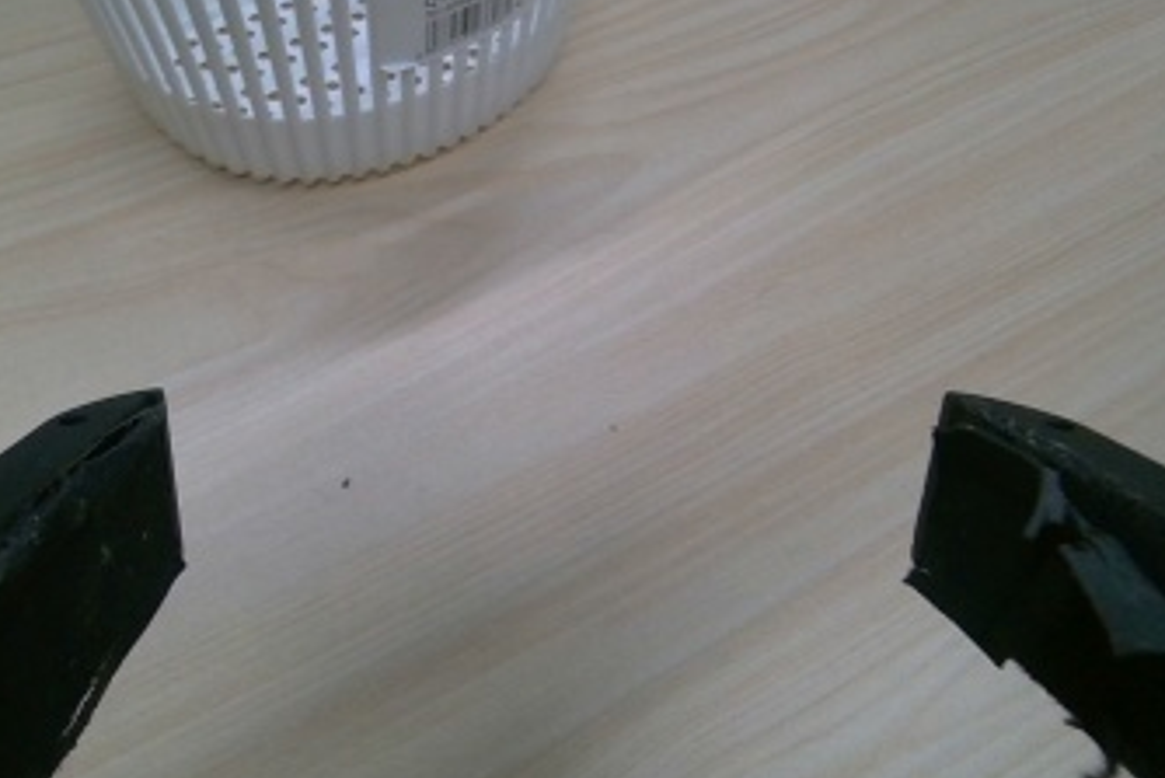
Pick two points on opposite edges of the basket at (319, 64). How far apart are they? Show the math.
True size ≈ 12.3 cm
Edges: (123, 69), (545, 69)
Size in pixels = 545 − 123 = 422 px
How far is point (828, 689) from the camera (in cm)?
17.7
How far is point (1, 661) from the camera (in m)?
0.061
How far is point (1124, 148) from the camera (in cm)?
25.8
